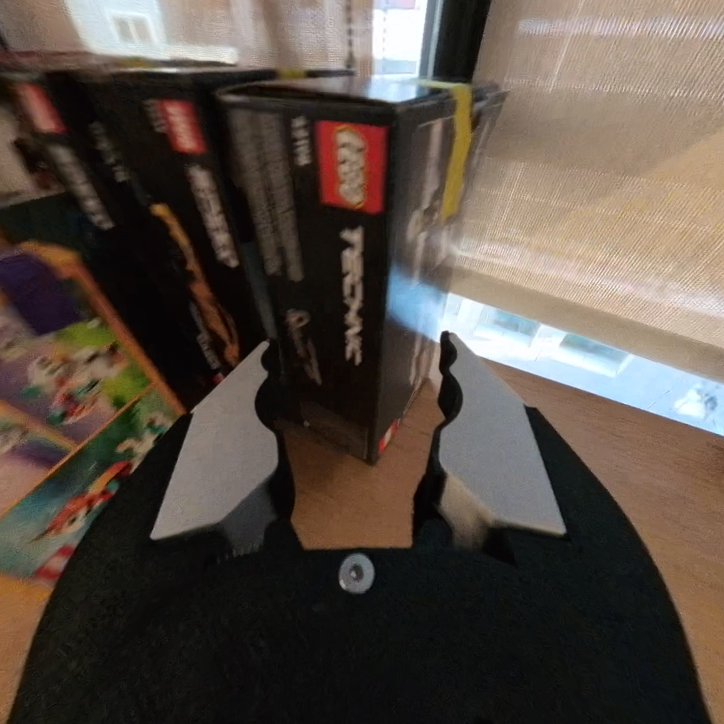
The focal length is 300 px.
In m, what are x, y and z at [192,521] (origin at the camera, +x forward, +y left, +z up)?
(0.062, 0.034, -0.032)

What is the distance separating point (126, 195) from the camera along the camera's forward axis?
196 millimetres

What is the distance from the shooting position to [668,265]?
0.33m

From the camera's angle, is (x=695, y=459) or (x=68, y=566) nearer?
(x=68, y=566)

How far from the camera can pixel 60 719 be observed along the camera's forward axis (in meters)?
0.04

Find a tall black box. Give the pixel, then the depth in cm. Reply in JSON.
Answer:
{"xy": [313, 254], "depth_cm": 16.0}

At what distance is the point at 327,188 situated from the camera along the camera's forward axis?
0.13 meters

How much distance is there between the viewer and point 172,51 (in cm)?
36.9

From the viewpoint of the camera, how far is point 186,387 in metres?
0.32

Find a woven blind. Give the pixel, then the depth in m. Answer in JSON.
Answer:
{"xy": [587, 176], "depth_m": 0.327}

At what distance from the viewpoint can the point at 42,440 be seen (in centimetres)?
17.8

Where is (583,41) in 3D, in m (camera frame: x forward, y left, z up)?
(0.276, -0.202, 0.291)

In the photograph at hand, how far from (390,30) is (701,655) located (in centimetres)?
53.1

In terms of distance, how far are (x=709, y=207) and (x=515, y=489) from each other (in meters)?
0.42

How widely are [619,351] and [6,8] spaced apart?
928 mm

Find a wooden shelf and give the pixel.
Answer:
(587, 450)

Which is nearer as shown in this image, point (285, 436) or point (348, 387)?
point (348, 387)

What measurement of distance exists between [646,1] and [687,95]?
3.23 inches

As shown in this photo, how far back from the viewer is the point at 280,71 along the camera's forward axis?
16.7 cm
